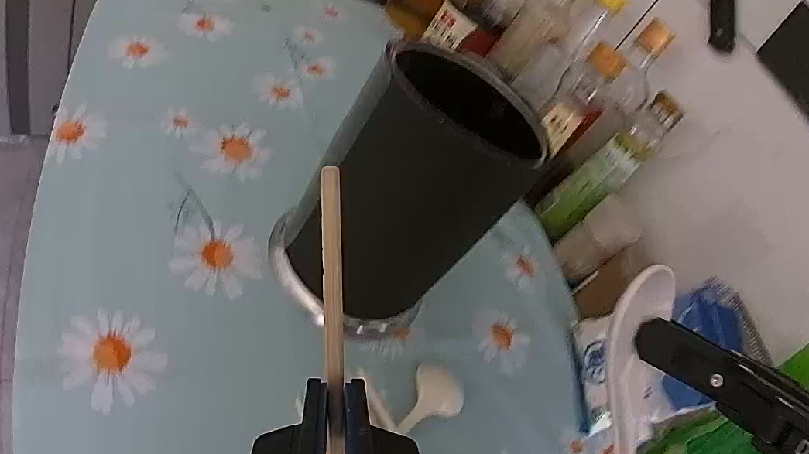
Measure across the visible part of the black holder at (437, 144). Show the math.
True span ≈ 9.7 cm
Opposite edges: (344, 120), (473, 244)
Span in pixels = √((473 - 344)² + (244 - 120)²) = 179 px
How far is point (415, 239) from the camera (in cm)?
25.1
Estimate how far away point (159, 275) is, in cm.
28.6
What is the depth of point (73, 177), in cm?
29.5
